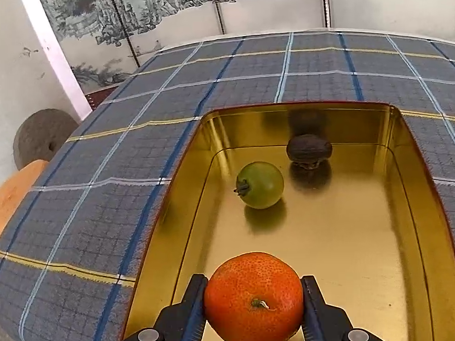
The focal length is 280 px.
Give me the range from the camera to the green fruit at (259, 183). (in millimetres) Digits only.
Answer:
202
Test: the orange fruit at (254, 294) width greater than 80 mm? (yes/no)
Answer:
No
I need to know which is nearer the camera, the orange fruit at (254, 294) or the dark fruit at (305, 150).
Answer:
orange fruit
